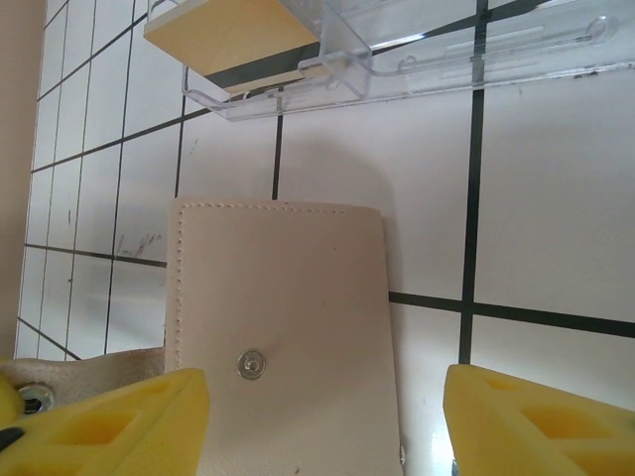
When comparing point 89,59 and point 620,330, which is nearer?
point 620,330

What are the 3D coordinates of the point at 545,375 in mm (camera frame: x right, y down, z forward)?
(67, 39, 114)

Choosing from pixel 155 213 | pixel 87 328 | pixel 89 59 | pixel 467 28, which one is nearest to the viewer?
pixel 467 28

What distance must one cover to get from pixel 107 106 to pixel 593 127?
382 millimetres

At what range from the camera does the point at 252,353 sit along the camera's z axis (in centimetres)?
11.9

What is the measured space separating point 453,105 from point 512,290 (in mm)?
67

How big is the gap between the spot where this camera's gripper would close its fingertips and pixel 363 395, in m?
0.049

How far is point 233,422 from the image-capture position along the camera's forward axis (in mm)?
113

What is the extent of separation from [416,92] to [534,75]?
4.1 centimetres

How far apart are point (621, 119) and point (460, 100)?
4.8 centimetres

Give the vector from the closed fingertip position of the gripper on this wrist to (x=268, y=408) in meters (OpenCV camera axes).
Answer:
(-0.017, 0.016, 0.025)

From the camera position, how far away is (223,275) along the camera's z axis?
0.119 meters

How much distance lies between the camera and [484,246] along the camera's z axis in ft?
0.420

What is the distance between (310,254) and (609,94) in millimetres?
98

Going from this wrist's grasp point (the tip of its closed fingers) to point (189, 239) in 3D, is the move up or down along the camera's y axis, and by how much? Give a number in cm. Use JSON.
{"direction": "up", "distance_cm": 3.5}

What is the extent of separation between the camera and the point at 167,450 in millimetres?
71

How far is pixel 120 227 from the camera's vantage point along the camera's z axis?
0.323 m

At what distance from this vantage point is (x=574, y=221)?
0.366 feet

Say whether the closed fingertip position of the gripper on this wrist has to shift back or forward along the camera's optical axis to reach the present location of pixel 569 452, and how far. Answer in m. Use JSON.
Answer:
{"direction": "back", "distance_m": 0.037}

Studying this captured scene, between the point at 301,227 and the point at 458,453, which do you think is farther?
the point at 301,227

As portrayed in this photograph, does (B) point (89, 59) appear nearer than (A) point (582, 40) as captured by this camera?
No

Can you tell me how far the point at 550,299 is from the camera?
4.50 inches

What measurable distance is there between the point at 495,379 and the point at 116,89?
1.253ft

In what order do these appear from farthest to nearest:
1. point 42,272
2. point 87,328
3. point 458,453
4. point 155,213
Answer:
1. point 42,272
2. point 87,328
3. point 155,213
4. point 458,453

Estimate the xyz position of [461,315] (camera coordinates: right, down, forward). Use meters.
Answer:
(0.049, 0.025, 0.132)

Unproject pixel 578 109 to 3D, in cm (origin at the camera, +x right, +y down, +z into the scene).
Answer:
(7.6, -3.9, 11.3)

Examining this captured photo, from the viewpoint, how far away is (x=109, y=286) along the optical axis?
331 mm
